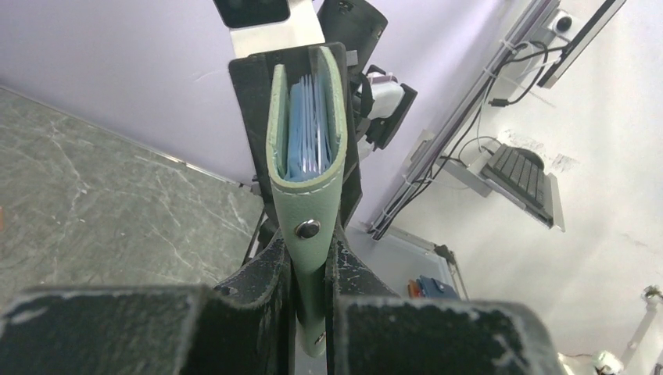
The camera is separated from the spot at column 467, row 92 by 71.7 cm.
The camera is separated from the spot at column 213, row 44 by 71.0 cm.
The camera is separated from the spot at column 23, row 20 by 70.3 cm.
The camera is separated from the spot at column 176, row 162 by 79.3 cm.
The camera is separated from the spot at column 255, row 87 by 19.2 cm.
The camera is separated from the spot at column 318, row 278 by 10.6 cm.
